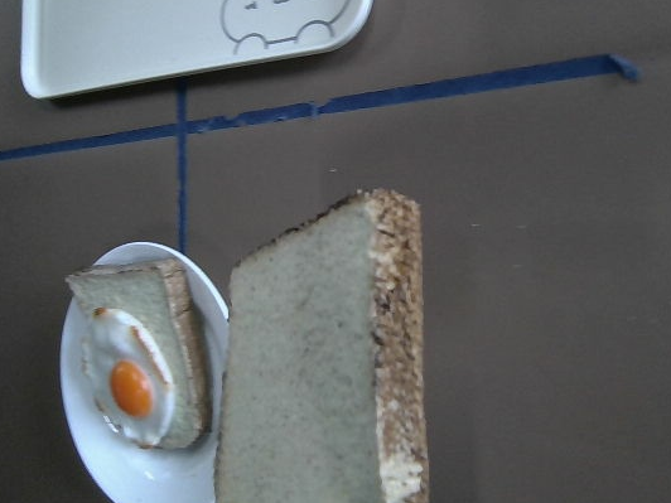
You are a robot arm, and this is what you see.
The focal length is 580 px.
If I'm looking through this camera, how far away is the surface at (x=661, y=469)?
approx. 10.9 in
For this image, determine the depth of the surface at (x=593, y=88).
approx. 11.5 in
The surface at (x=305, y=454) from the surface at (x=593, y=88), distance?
approx. 9.4 in
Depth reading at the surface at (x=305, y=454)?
approx. 6.1 in
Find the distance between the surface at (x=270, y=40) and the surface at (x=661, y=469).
approx. 13.4 in
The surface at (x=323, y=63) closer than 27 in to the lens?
yes
